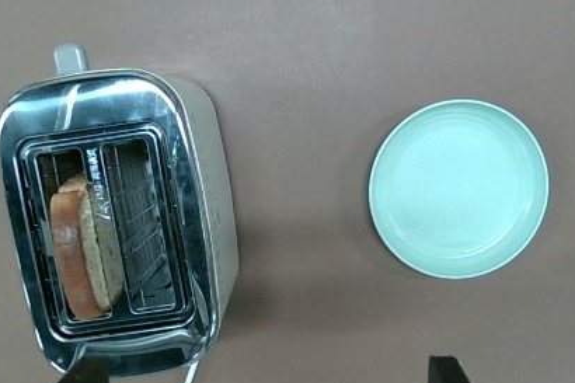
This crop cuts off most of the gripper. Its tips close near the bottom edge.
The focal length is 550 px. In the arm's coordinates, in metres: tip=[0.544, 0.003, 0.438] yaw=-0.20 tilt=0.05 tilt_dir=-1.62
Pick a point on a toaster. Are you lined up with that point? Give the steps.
Toaster: pixel (129, 129)
Spot straight below the gripper: (292, 163)
Offset right in the picture ≈ -0.121 m
Offset up in the picture ≈ 0.054 m
Picture right, in the arm's axes = (cos(yaw), sin(yaw)) = (cos(-0.20), sin(-0.20)) = (0.980, -0.199)
Picture up, in the arm's axes = (-sin(yaw), cos(yaw)) = (0.199, 0.980)
Move = offset right × picture right + offset up × picture up = -0.121 × (0.980, -0.199) + 0.054 × (0.199, 0.980) = (-0.108, 0.077) m
Goal = tip + move = (0.544, 0.003) + (-0.108, 0.077) = (0.436, 0.080) m
Length of the move = √((-0.108)² + 0.077²) = 0.133 m
Lined up (within 0.02 m)? 0.133 ≥ 0.02, so no
